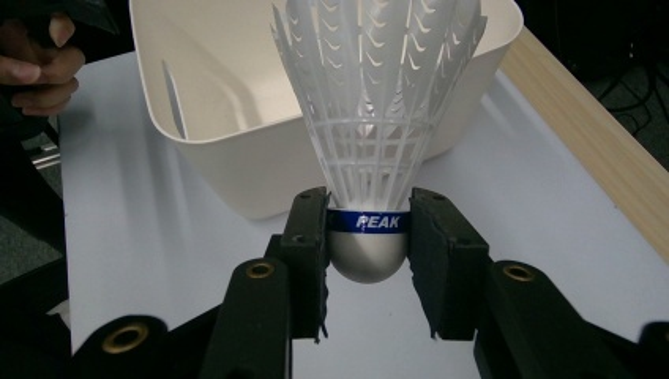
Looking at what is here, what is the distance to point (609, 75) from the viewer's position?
1.309 meters

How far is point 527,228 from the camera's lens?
0.323 m

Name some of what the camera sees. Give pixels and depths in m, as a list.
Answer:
- wooden strip (584,135): 0.398 m
- bin (229,111): 0.380 m

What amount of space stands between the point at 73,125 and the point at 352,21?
43.3 cm

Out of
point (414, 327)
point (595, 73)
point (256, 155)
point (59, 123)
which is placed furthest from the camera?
point (595, 73)

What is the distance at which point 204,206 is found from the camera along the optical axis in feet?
1.117

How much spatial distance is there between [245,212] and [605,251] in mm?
328

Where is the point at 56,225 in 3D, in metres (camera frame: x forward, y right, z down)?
(0.484, -0.395, 0.051)

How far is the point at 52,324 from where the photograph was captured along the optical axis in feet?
1.319

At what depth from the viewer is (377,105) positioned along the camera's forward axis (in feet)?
0.263

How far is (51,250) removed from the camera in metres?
1.025

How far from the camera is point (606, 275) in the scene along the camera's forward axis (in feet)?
0.991

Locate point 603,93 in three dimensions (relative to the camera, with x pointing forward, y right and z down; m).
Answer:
(1.322, 1.047, -0.370)

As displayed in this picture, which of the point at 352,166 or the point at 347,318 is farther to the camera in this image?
the point at 347,318

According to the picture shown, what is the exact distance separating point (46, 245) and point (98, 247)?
3.174ft

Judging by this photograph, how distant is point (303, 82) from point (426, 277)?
2.20 inches

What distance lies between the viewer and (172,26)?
29.8 cm

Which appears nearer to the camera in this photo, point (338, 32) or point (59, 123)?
point (338, 32)
